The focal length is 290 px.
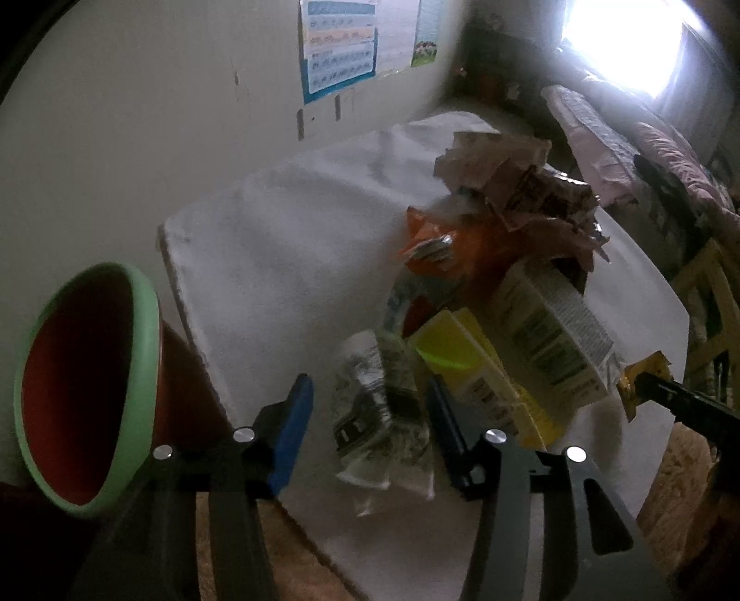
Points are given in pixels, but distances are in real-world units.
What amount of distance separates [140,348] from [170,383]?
0.037 meters

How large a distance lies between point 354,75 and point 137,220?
71.8 cm

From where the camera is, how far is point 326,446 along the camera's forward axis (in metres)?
0.154

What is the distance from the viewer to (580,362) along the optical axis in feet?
0.462

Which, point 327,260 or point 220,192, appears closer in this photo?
point 327,260

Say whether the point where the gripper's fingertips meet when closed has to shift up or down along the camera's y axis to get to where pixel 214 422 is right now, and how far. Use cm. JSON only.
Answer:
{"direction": "down", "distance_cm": 3.8}

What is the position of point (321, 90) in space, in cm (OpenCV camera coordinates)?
(-12.5, -56.5, 55.3)

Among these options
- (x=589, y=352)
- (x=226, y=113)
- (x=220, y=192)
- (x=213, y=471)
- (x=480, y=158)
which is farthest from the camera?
(x=226, y=113)

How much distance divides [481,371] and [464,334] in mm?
21

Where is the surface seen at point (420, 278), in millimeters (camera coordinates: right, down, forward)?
(28, -19, 158)

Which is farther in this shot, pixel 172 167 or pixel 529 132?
pixel 529 132

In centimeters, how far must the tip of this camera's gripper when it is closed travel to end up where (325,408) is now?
5.0

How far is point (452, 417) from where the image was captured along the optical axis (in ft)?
0.274

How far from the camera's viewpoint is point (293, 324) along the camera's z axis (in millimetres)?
193

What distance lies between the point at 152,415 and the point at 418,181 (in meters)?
0.320

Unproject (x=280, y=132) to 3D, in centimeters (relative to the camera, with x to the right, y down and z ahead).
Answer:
(-20.3, -40.8, 53.0)

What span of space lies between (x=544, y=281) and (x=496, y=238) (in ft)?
0.143

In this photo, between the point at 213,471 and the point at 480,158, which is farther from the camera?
the point at 480,158

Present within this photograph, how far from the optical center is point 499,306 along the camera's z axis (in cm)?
19.2

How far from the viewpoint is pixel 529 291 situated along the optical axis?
0.532ft

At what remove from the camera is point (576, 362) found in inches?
5.66

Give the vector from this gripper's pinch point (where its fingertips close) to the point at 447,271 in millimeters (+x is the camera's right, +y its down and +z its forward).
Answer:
(43, -58, 22)

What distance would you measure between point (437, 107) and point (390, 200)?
5.853 feet

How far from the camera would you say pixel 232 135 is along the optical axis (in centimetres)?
41.4

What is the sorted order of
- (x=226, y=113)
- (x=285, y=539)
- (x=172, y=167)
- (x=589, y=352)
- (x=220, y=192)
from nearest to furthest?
(x=285, y=539) → (x=589, y=352) → (x=220, y=192) → (x=172, y=167) → (x=226, y=113)

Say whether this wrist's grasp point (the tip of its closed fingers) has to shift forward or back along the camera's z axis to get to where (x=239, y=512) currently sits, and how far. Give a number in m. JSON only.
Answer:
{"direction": "back", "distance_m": 0.084}

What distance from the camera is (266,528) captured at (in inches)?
4.48
